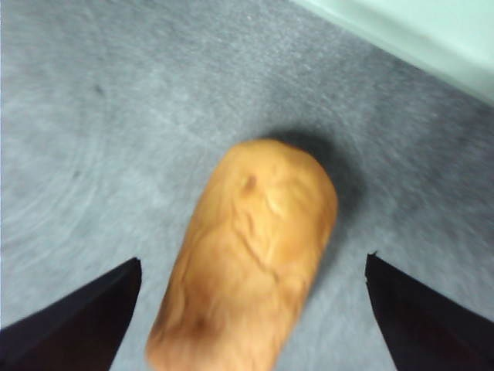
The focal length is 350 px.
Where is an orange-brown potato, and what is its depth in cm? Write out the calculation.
Pixel: (263, 219)
Opposite edges: (183, 243), (308, 290)
Span in the image = √((308 - 183)² + (290 - 243)²) = 134 px
Real span ≈ 4.3 cm
Distance = focal length × real span / span in the image = 350 × 4.3 / 134 = 11.2 cm
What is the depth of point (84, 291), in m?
0.096
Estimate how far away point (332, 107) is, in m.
0.145
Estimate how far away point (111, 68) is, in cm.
15.8
